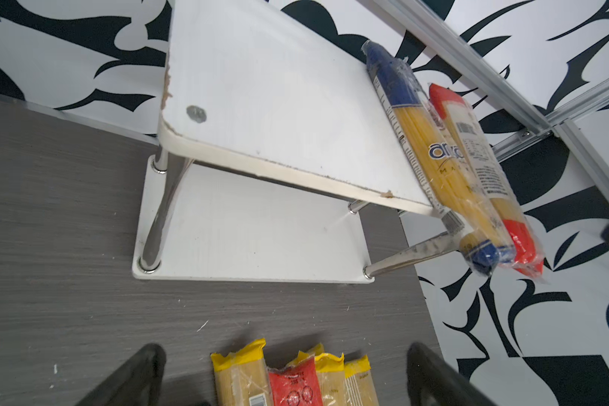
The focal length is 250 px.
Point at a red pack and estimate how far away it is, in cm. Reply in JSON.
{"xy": [293, 383], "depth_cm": 40.6}
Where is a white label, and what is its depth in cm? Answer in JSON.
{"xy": [258, 405], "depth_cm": 37.5}
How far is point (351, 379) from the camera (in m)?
0.50
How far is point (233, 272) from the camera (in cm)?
42.5
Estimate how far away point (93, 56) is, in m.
0.40
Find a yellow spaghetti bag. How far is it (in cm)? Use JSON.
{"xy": [241, 371], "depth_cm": 39.1}
